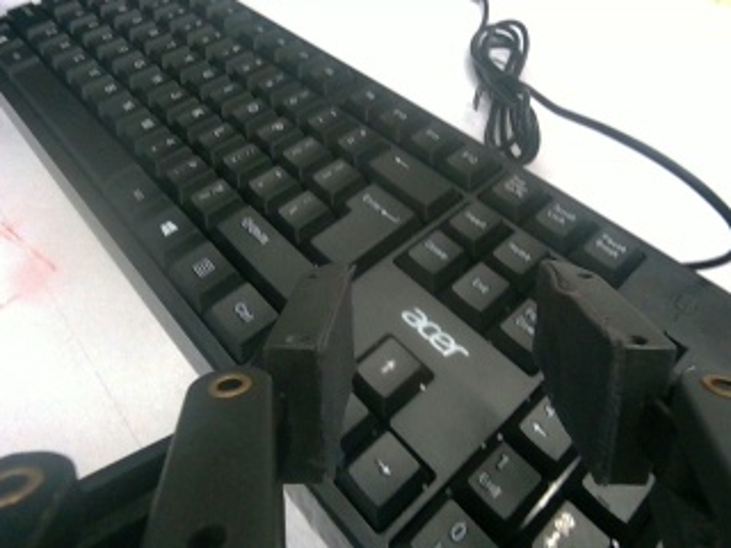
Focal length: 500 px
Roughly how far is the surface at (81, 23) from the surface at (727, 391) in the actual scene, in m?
approx. 0.325 m
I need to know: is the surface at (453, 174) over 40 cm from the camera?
no
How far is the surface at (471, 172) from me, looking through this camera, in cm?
approx. 17.7 cm
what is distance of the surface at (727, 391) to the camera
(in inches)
approx. 2.5 in
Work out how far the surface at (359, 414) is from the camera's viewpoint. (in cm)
approx. 13.0 cm
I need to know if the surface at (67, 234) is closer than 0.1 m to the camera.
no
